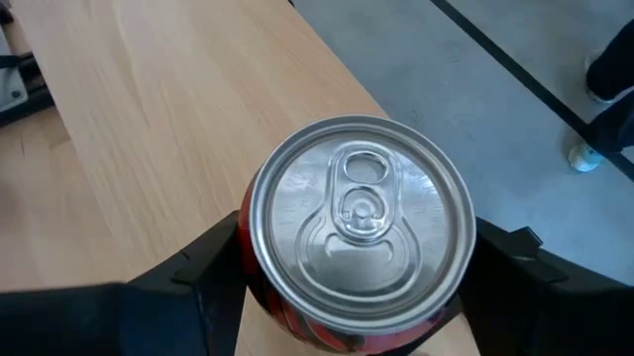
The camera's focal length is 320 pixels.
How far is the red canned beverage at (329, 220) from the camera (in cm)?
7.3
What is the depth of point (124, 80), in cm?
23.7
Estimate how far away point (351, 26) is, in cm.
152.9
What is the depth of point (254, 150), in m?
0.216
